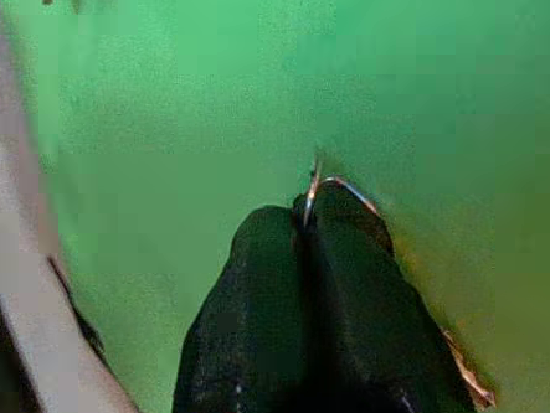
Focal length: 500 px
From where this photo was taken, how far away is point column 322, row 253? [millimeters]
I'd estimate 79 millimetres.
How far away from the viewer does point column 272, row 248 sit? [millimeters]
The depth is 77 millimetres.
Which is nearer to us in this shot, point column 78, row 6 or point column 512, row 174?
Point column 512, row 174 is closest.
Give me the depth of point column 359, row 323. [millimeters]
Roughly 65 millimetres from the viewpoint.
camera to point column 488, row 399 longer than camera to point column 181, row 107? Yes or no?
no
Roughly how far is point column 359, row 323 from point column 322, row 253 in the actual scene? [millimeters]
It's about 16 millimetres.
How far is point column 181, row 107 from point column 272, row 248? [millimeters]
Looks like 64 millimetres.
